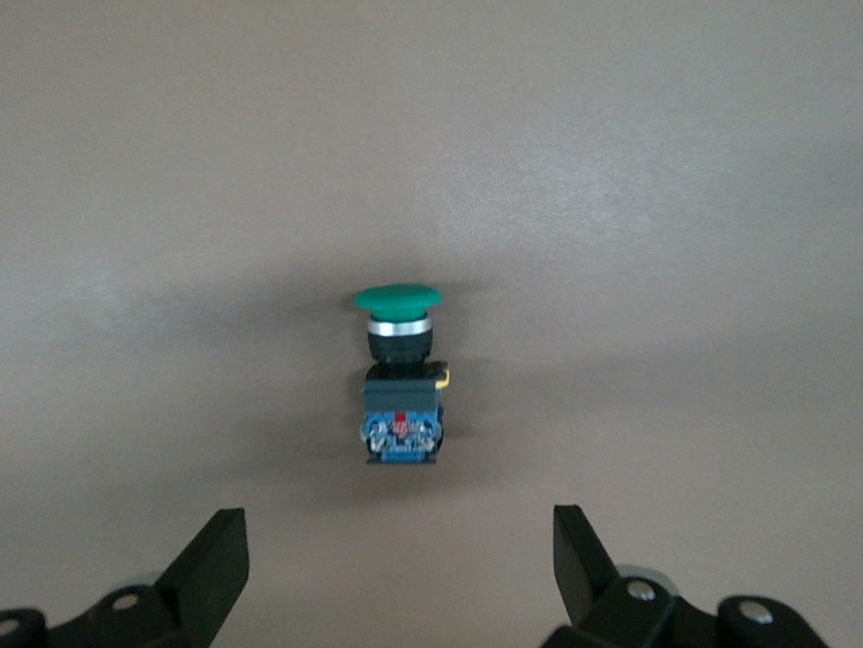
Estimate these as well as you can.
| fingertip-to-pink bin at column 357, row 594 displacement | not in the image |
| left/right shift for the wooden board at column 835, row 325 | no wooden board in view |
| button position in the image | column 399, row 381 |
